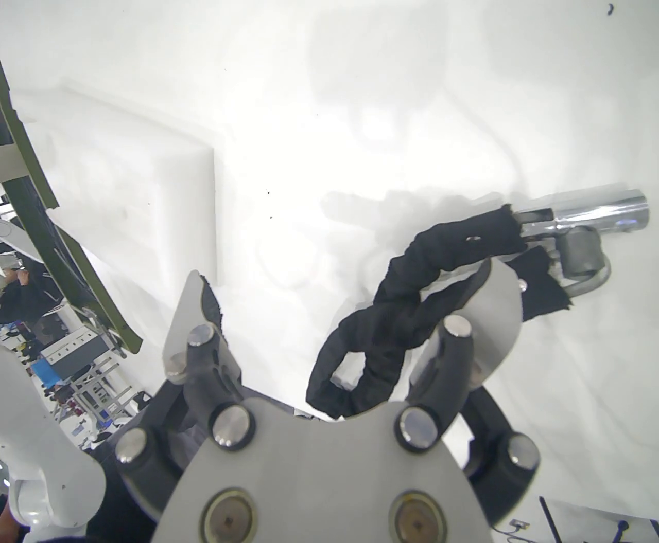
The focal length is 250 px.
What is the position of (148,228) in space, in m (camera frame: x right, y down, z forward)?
(-0.197, -0.036, 0.261)

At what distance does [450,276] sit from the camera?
0.16 meters

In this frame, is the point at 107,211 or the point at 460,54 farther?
the point at 107,211

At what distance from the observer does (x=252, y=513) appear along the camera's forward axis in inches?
1.74

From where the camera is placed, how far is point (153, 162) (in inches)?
6.31

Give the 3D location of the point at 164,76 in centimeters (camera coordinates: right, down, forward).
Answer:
(-12.8, -14.4, 18.0)

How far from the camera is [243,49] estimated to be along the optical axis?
0.480 ft

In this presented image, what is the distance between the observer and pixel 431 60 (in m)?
0.11

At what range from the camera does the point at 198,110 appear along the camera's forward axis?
181 millimetres

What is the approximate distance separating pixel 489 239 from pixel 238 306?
0.26 meters

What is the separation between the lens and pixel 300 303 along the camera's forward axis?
0.23 m

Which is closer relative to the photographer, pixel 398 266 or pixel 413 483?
pixel 413 483

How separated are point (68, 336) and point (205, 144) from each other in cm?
611.7

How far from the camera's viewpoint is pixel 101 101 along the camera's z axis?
22.4cm

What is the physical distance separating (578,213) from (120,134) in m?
0.29

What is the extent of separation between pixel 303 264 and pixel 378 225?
75 mm

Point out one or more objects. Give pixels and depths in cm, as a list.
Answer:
- foam block [118, 175]: 24.2 cm
- shackle [586, 281]: 10.0 cm
- sleeve [406, 308]: 15.3 cm

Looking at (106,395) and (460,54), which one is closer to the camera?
(460,54)
